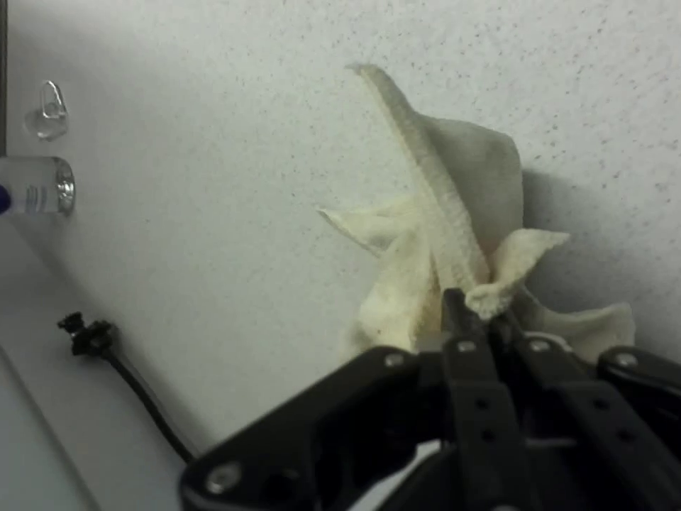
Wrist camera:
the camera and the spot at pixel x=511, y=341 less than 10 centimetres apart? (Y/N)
N
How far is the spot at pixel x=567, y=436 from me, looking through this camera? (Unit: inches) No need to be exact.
approximately 4 inches
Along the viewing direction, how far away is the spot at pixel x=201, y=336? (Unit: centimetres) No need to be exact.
approximately 54 centimetres
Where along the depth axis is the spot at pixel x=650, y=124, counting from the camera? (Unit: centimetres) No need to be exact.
approximately 23 centimetres
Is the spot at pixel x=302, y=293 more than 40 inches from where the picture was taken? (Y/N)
N
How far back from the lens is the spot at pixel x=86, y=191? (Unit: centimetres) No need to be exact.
approximately 68 centimetres
